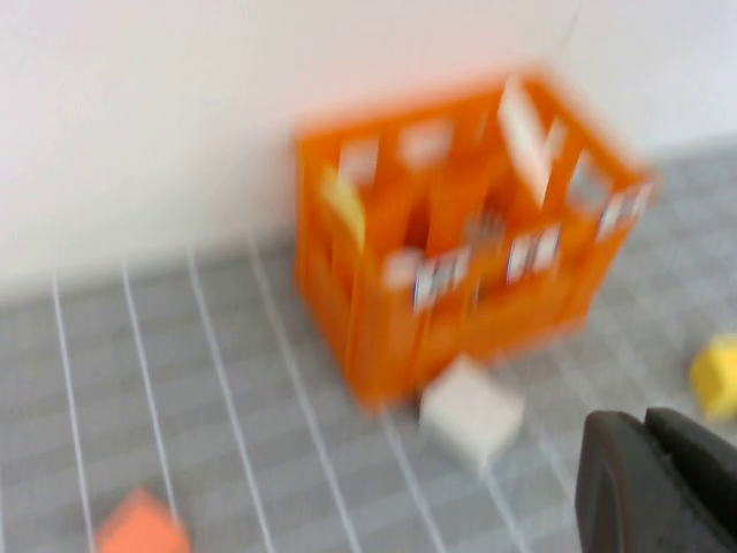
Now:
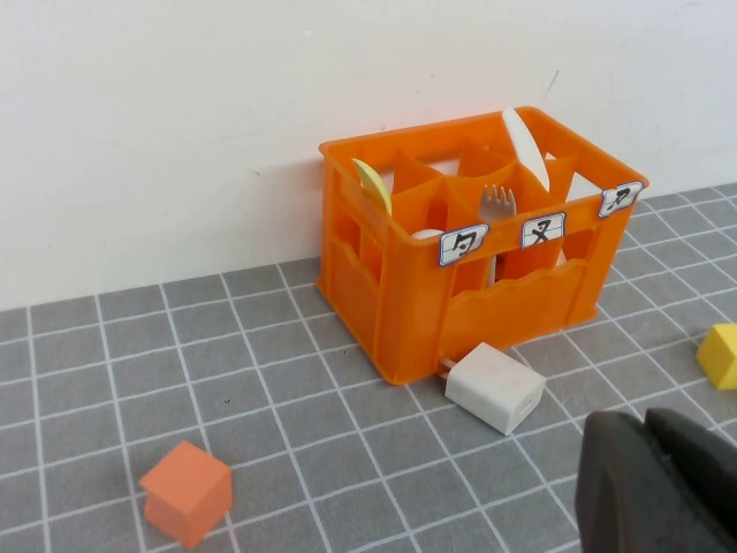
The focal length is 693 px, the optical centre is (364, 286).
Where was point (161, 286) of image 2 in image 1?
[125, 277]
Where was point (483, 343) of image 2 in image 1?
[461, 363]
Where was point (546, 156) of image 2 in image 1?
[549, 136]
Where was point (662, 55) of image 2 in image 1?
[689, 18]
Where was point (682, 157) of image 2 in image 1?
[701, 121]
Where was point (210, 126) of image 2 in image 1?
[168, 114]
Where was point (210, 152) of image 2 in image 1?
[170, 141]
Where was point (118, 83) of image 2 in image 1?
[57, 75]
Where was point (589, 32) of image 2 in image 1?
out of view
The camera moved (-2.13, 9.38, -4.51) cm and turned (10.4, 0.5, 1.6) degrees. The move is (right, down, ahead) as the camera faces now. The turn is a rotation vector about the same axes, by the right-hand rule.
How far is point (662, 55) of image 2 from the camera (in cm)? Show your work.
Same point in image 1: (689, 18)
Lens distortion: small
Corrected for the turn = (689, 18) rotated by (-10.4, -0.5, -1.6) degrees = (660, 147)
Disparity in y = 147 − 55 = 92 px
Pixels from centre = 147 − 286 = -139 px
Depth = (focal length × move down − pixels from centre × move ahead) / disparity = (693 × 9.38 − (-139) × (-4.51)) / 92 = (6500.34 − 626.89) / 92 = 5873.45 / 92 = 63.8 cm
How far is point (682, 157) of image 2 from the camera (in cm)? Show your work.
Same point in image 1: (701, 121)
Lens distortion: small
Corrected for the turn = (701, 121) rotated by (-10.4, -0.5, -1.6) degrees = (682, 241)
Disparity in y = 241 − 157 = 84 px
Pixels from centre = 241 − 286 = -45 px
Depth = (focal length × move down − pixels from centre × move ahead) / disparity = (693 × 9.38 − (-45) × (-4.51)) / 84 = (6500.34 − 202.95) / 84 = 6297.39 / 84 = 75.0 cm
